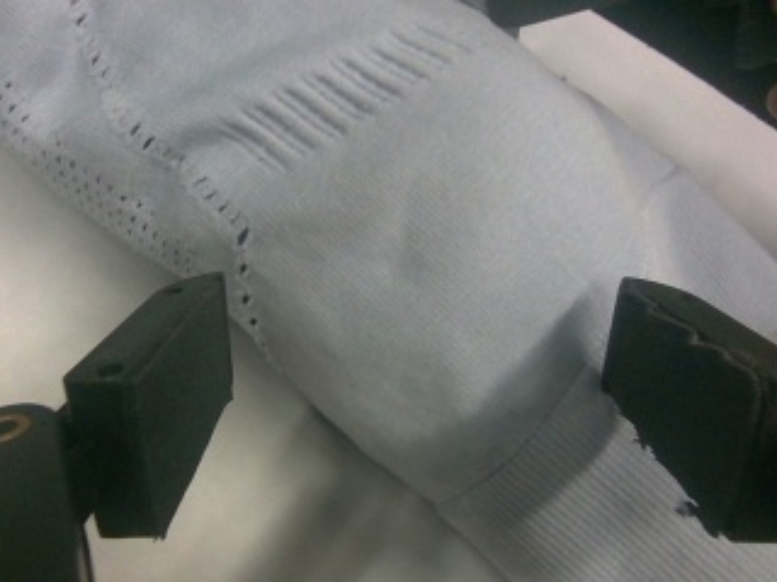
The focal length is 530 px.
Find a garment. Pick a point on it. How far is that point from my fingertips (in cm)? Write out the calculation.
Where the fingertips would meet: at (416, 327), depth ≈ 11.4 cm
Garment: at (333, 149), depth ≈ 12.3 cm
Forward = object depth − fingertip depth = 12.3 − 11.4 = 0.9 cm
Right of the fingertips ≈ -1.8 cm
Down from the fingertips ≈ -4.1 cm
Distance = √(forward² + right² + down²) = √(0.9² + (-1.8)² + (-4.1)²) = 4.6 cm
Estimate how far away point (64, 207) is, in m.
0.155
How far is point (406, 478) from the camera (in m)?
0.128
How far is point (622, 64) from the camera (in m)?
0.293
